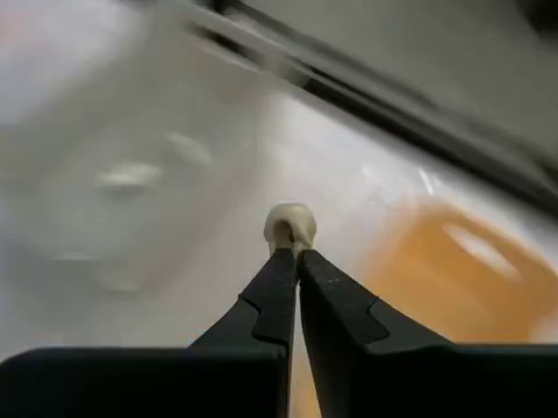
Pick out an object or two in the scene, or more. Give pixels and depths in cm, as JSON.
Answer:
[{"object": "tiny tan trinket", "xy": [288, 226], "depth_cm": 11.1}, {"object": "orange-yellow plastic tray", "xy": [474, 273], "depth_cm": 24.3}]

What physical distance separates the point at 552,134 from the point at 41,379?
42.1 centimetres

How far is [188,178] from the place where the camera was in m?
0.288

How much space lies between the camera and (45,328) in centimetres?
23.0

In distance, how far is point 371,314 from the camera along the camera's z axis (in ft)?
0.228

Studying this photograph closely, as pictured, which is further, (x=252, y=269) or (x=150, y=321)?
(x=252, y=269)

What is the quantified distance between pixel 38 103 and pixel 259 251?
23.6cm

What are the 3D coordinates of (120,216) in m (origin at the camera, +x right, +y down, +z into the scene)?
(-0.114, 0.005, 0.268)

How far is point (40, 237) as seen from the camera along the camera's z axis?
0.258 m

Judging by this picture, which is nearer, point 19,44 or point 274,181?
point 274,181

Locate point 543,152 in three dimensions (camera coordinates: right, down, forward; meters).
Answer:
(0.235, -0.050, 0.339)

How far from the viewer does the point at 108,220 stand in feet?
0.874

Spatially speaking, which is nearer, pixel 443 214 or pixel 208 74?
pixel 443 214

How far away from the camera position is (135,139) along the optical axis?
0.992 ft

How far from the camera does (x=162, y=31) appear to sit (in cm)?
29.7

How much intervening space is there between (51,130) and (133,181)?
2.65 inches

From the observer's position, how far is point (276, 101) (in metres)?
0.342

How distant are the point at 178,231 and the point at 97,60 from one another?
207mm
